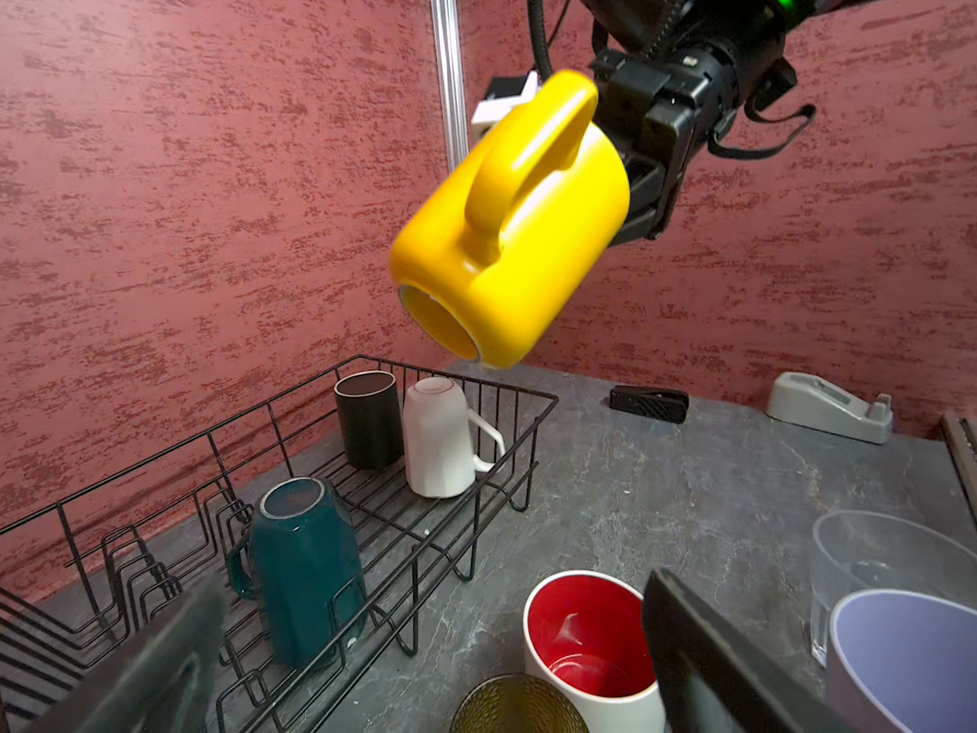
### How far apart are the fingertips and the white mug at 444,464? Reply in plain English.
The fingertips are 37.7 cm from the white mug at 444,464.

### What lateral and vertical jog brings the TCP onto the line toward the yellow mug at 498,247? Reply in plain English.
2.7 cm right and 4.8 cm up.

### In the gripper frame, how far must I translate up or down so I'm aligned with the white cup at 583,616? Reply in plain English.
Shift 20.4 cm down to line up.

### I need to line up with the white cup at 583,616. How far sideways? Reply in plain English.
10.9 cm right to line up with the white cup at 583,616.

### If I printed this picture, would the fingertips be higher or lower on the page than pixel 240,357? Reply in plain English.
The fingertips are lower in the picture.

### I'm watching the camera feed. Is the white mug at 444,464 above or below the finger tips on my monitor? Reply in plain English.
In the image, the white mug at 444,464 is above the finger tips.

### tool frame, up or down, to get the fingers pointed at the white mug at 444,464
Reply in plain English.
To aim directly at the white mug at 444,464, the end effector must shift, in its own frame, down.

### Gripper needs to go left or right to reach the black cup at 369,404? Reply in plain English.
Pretty sure it's left.

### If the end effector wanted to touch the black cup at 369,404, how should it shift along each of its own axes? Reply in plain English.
In the end effector's own frame, reaching the black cup at 369,404 takes a move of 7.3 cm left, 19.7 cm down and 37.6 cm forward.

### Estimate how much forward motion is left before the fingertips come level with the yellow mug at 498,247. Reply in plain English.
Still 10.2 cm.

